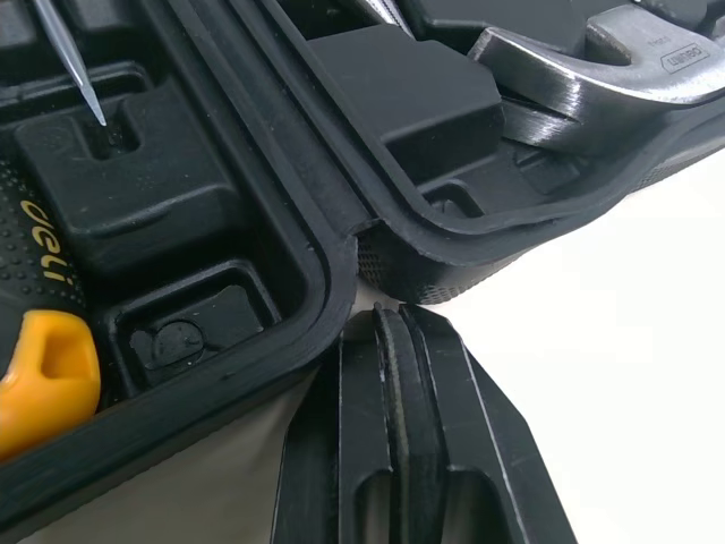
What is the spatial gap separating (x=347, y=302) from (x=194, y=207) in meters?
0.039

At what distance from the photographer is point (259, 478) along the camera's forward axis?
0.087 metres

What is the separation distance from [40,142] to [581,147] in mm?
127

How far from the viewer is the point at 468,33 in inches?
4.51

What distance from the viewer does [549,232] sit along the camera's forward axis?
0.283ft

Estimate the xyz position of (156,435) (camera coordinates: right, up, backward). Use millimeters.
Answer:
(-28, -22, -59)

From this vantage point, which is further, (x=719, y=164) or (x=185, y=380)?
(x=719, y=164)

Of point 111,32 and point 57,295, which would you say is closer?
point 57,295

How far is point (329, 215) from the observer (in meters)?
0.081

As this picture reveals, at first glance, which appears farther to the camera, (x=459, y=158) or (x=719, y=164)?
(x=719, y=164)

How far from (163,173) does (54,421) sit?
0.157 feet

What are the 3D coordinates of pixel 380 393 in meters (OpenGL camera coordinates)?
(0.003, -0.017, -0.065)

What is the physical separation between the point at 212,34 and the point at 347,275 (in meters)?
0.069

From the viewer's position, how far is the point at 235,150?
87 mm

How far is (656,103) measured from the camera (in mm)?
109

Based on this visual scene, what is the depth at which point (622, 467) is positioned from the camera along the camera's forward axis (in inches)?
3.83

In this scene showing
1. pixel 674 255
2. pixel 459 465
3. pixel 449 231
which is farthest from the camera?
pixel 674 255

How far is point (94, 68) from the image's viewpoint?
0.104 metres

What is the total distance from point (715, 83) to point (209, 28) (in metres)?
0.132

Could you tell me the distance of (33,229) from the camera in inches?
3.09

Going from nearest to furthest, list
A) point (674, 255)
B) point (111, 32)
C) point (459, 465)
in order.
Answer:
point (459, 465) < point (111, 32) < point (674, 255)

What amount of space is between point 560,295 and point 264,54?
0.300 ft

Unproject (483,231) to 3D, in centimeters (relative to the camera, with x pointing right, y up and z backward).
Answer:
(2.2, 0.8, -8.0)
